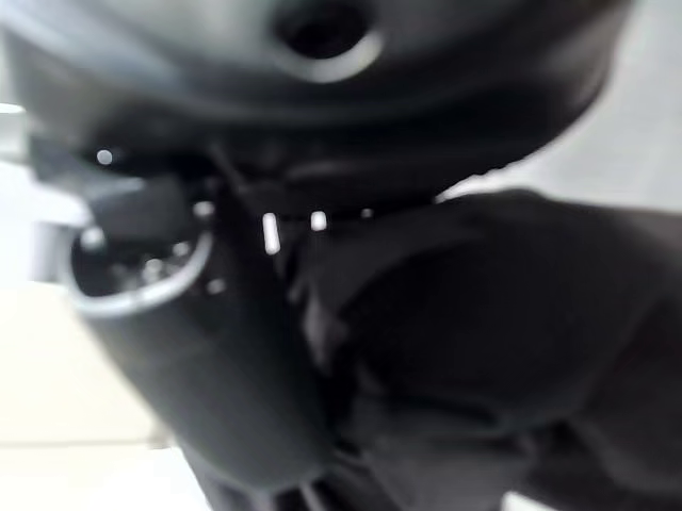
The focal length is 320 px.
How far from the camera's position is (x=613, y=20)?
0.182 ft

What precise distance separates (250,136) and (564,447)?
13.5cm

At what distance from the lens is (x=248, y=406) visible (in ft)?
0.28

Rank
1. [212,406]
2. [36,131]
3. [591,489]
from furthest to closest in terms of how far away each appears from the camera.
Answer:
1. [591,489]
2. [212,406]
3. [36,131]

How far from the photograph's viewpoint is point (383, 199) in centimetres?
8.9

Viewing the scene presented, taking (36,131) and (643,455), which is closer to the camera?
(36,131)

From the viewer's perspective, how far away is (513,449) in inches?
4.02

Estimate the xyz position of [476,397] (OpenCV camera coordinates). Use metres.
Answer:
(0.039, 0.038, 0.093)

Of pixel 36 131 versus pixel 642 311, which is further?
pixel 642 311

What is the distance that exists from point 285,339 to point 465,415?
57mm

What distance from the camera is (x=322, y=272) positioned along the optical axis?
0.11 meters

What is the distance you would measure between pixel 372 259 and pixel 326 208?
26mm

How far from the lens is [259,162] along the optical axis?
0.219 feet

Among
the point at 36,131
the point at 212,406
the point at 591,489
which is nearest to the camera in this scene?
the point at 36,131

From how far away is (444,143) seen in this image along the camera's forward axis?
0.07 m

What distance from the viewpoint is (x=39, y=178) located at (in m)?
0.06

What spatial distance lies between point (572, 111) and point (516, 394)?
0.07 metres

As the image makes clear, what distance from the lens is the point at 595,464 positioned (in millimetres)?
110

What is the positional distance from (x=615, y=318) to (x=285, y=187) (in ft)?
0.35

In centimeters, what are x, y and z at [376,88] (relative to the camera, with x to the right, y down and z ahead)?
(0.6, -3.1, 5.6)

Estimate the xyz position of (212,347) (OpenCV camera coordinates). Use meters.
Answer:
(-0.030, 0.019, 0.076)

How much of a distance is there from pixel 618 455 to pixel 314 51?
146 mm

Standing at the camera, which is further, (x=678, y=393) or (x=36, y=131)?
(x=678, y=393)
